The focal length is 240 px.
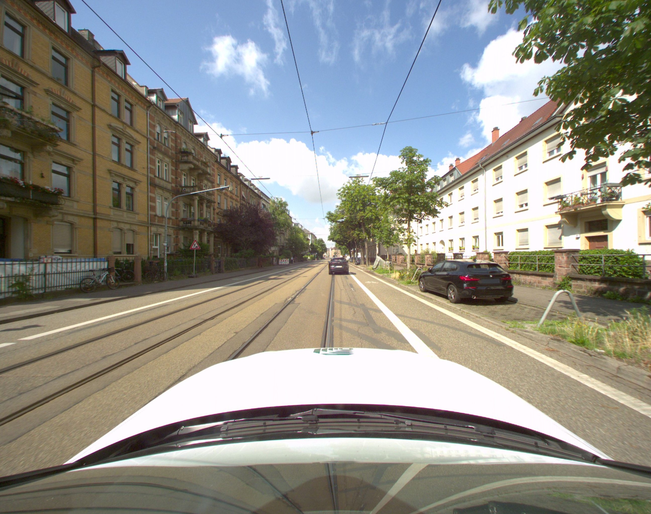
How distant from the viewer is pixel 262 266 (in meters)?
37.0

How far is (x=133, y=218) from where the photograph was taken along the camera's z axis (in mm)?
20610

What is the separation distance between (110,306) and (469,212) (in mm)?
30101

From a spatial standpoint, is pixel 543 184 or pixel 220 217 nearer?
pixel 543 184

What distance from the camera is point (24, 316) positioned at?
6715 mm

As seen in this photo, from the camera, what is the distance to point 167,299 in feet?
30.9

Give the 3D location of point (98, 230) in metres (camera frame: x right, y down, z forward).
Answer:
(-16.72, -1.80, 17.60)

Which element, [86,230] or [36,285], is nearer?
[36,285]

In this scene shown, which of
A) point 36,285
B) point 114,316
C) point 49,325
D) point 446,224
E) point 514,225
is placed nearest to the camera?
point 49,325

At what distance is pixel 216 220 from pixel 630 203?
39.3 m

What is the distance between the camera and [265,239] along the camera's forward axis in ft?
106

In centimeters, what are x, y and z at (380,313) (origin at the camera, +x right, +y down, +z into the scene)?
(134, 152, 646)

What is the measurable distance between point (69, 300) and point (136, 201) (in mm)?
15129

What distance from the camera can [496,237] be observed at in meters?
22.5

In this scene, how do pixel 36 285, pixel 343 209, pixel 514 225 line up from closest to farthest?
pixel 36 285, pixel 514 225, pixel 343 209

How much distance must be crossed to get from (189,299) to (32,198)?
482 inches

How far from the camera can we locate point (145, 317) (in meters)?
6.40

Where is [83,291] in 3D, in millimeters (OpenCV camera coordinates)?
(-10959, 1586, 10821)

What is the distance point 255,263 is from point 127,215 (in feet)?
52.4

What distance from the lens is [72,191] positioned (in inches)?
636

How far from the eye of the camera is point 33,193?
13.2m

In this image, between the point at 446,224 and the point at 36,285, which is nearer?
the point at 36,285

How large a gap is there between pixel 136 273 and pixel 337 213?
30.7 m
